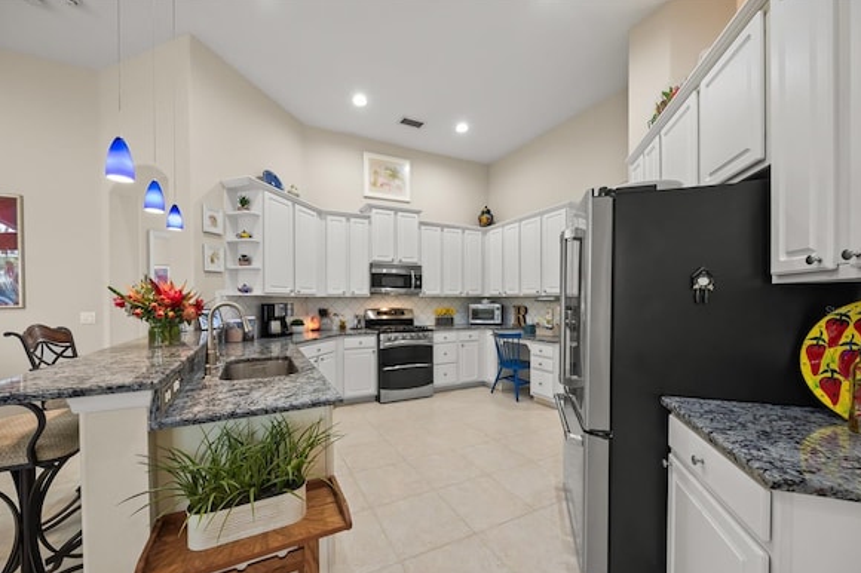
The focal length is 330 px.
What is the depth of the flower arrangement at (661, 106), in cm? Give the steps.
Endpoints: (678, 85), (647, 124)
Physical size: about 34.9 cm
Apparent size = sqrt((678 - 647)^2 + (124 - 85)^2) = 50 px
Distance from the camera = focal length * physical size / apparent size = 330 * 34.9 / 50 = 230.3 cm
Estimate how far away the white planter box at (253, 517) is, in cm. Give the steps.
Endpoints: (186, 535), (306, 505)
Physical size: about 38.2 cm
Apparent size = sqrt((306 - 186)^2 + (535 - 505)^2) = 124 px
Distance from the camera = focal length * physical size / apparent size = 330 * 38.2 / 124 = 101.7 cm
